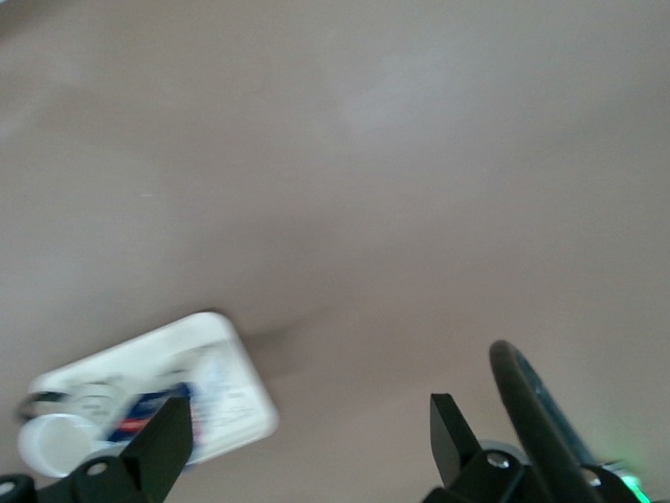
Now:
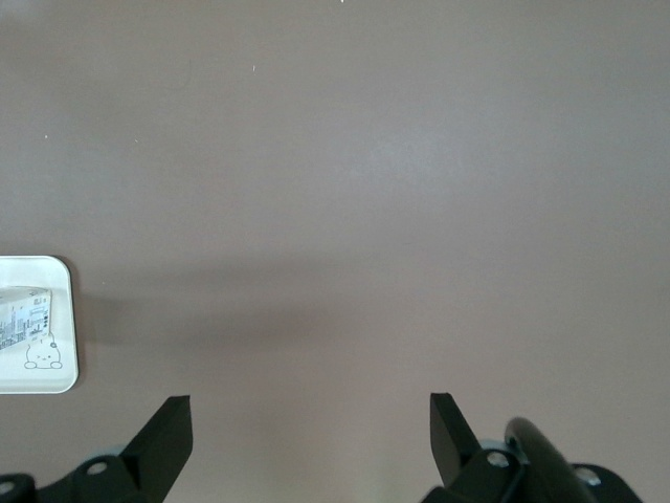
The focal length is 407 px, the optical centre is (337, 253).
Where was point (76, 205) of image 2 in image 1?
[204, 251]
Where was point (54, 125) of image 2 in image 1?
[147, 179]
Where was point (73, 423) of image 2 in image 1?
[289, 456]
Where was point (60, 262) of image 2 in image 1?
[212, 314]
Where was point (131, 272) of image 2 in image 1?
[286, 293]
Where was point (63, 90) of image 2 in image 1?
[140, 140]
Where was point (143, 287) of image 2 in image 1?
[304, 302]
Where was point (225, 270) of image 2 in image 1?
[379, 251]
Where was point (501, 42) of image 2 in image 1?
out of view
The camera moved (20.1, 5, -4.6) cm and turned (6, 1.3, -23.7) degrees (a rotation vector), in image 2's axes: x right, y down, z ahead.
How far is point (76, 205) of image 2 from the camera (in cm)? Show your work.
Match in image 1: (204, 251)
Lens distortion: small
Without the rotation = (204, 251) rotated by (-6, -1.3, 23.7) degrees = (198, 237)
Disparity in x = 198 - 76 = 122 px
Pixels from centre = 198 - 337 = -139 px
Depth = (focal length × move right - pixels from centre × move ahead) / disparity = (407 × 20.1 - (-139) × (-4.6)) / 122 = (8180.7 - 639.4) / 122 = 7541.3 / 122 = 61.8 cm
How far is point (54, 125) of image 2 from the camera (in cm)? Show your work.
Match in image 1: (147, 179)
Lens distortion: small
Without the rotation = (147, 179) rotated by (-6, -1.3, 23.7) degrees = (177, 150)
Disparity in x = 177 - 54 = 123 px
Pixels from centre = 177 - 337 = -160 px
Depth = (focal length × move right - pixels from centre × move ahead) / disparity = (407 × 20.1 - (-160) × (-4.6)) / 123 = (8180.7 - 736) / 123 = 7444.7 / 123 = 60.5 cm
